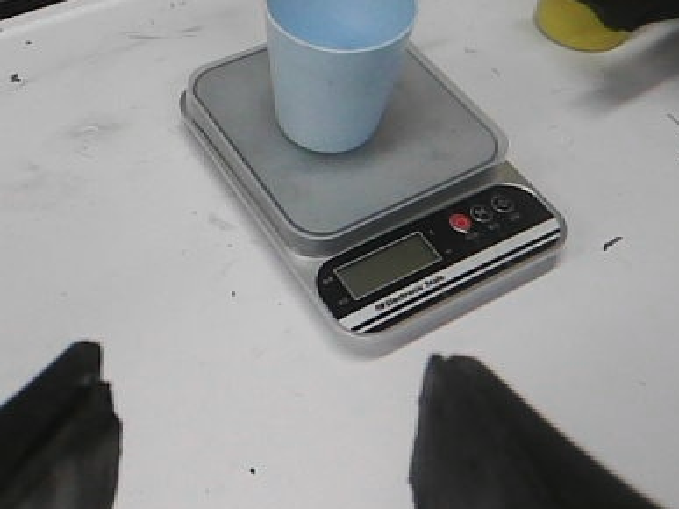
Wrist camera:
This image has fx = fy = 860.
(1) Depth to the surface at 450,341, please. [centimeters] Just the number.
Solution: 44.7
(2) depth of the surface at 125,181
[centimeters] Just the number.
Solution: 49.1
(3) how far away is the surface at 178,427 from the camera in this shot
[centimeters] Just the number.
Solution: 40.3
